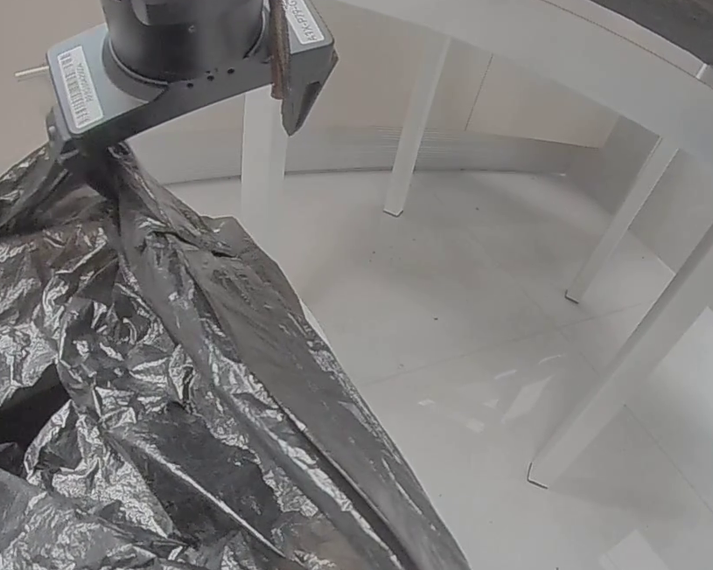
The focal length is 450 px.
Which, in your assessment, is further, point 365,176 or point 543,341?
point 365,176

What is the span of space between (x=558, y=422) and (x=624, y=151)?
2.545ft

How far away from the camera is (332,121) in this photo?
74.1 centimetres

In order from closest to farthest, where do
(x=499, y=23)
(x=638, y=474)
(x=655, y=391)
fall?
(x=499, y=23), (x=638, y=474), (x=655, y=391)

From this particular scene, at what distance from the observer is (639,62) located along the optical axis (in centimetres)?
20.6

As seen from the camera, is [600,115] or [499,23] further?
[600,115]

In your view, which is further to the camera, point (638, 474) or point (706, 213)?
point (706, 213)

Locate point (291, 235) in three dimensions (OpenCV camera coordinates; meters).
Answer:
(-0.095, -0.073, 0.694)

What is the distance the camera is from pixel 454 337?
1.894 ft

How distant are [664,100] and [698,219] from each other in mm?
811

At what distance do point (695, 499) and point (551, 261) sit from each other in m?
0.476

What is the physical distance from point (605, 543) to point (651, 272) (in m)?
0.668

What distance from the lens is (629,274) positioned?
2.642 feet

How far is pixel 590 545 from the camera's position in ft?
1.191

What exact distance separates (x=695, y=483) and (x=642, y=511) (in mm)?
120

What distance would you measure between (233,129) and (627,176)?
0.839 m

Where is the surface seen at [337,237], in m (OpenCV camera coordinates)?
(-0.030, -0.072, 0.706)

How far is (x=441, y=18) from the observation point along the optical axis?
0.257 meters

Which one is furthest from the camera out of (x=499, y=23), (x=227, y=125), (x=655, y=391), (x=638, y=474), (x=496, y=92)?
(x=496, y=92)

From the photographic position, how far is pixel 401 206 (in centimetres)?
78.1

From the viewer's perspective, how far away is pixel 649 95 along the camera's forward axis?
0.214m

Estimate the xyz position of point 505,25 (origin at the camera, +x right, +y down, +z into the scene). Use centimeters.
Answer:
(7.4, -15.1, 24.0)

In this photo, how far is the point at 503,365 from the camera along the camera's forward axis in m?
0.550
